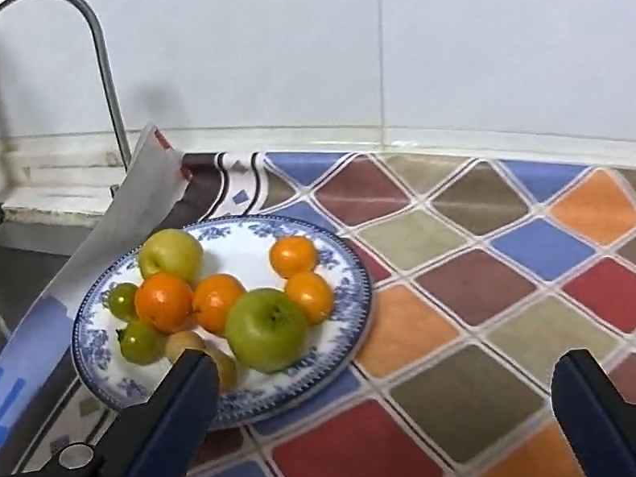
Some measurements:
The distance of the plate located at (237, 244) from the green apple located at (268, 328) is about 14.6 cm.
Between the plate and the green apple located at (268, 328), the one closer to the camera is the green apple.
A grasp on the green apple located at (268, 328) requires a jaw opening of about 4.9 cm.
